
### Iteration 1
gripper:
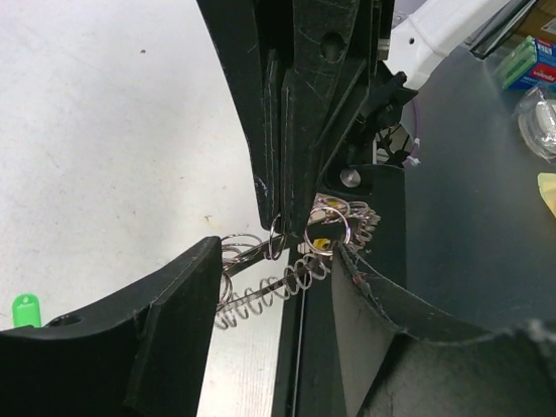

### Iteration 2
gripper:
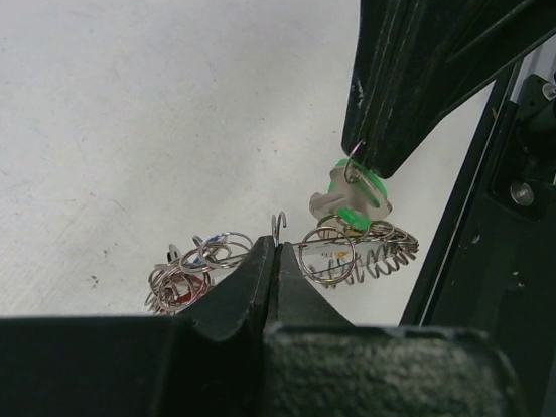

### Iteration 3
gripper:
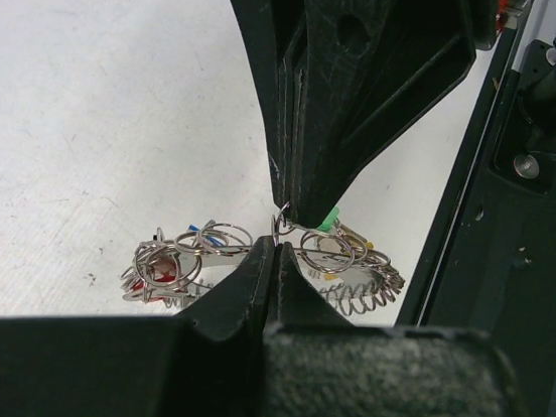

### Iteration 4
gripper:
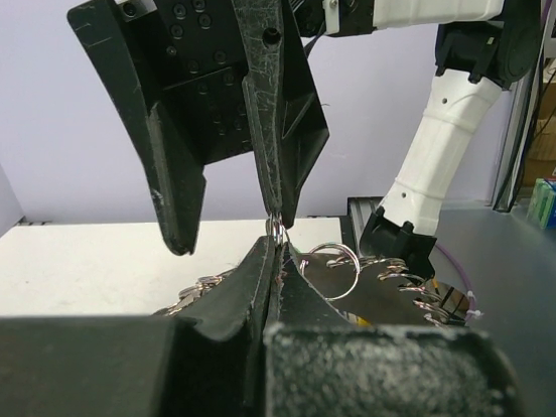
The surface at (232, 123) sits 0.205 metres from the camera.
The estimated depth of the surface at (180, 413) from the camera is 0.040 metres.
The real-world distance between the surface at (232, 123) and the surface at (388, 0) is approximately 0.204 metres.
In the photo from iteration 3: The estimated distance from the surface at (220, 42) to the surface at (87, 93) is 0.150 metres.
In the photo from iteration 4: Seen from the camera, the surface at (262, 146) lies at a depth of 0.165 metres.
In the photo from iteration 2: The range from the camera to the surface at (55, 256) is 0.353 metres.
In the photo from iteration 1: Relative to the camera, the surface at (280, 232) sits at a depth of 0.166 metres.
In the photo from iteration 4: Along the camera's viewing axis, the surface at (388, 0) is 0.318 metres out.
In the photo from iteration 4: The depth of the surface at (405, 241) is 0.472 metres.
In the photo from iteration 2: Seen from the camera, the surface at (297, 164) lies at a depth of 0.417 metres.
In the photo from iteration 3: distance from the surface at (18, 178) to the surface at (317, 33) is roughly 0.381 metres
